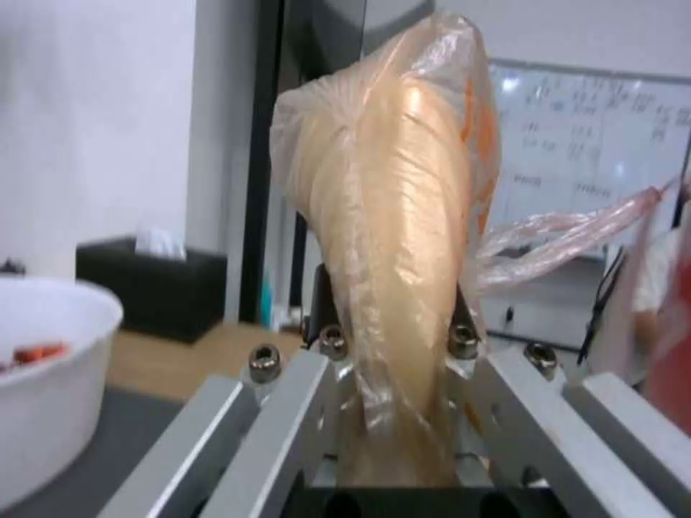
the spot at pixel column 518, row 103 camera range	251.6 centimeters
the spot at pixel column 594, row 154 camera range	251.5 centimeters
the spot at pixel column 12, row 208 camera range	69.9 centimeters
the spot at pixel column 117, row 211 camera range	68.3 centimeters
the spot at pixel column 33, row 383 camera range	25.8 centimeters
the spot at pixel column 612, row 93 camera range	245.0 centimeters
